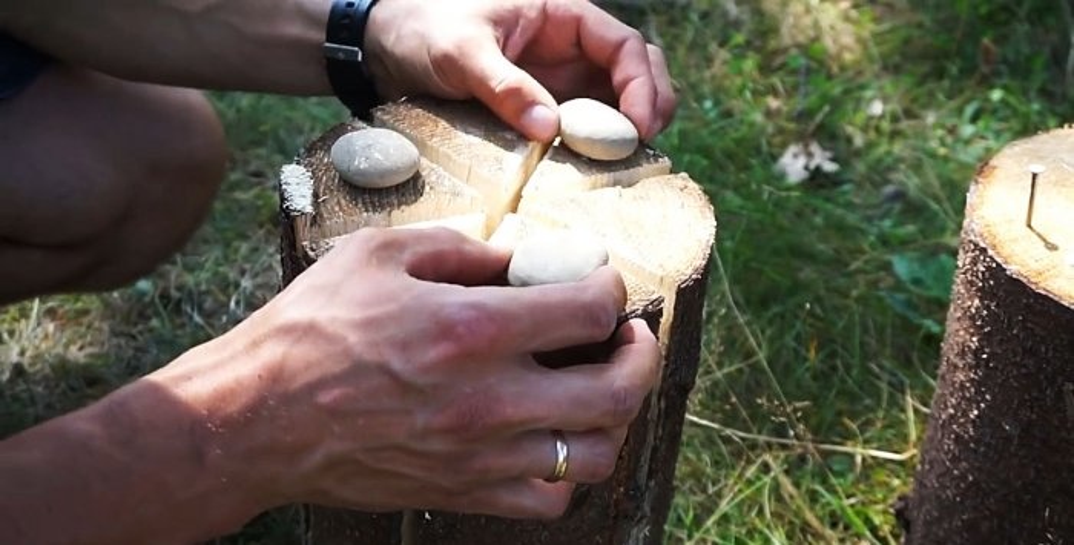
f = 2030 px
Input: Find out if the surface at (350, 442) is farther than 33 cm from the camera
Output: yes
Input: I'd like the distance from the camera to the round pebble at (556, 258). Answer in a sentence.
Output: The image puts the round pebble at (556, 258) at a depth of 78.2 cm.
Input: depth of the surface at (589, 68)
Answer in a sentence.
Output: Seen from the camera, the surface at (589, 68) lies at a depth of 95.1 cm.
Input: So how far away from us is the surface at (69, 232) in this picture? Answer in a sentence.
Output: Along the camera's viewing axis, the surface at (69, 232) is 107.1 cm out.
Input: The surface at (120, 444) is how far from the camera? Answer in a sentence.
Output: The surface at (120, 444) has a depth from the camera of 72.4 cm.
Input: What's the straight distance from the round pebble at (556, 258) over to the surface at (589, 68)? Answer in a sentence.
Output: The direct distance between the round pebble at (556, 258) and the surface at (589, 68) works out to 19.2 cm.
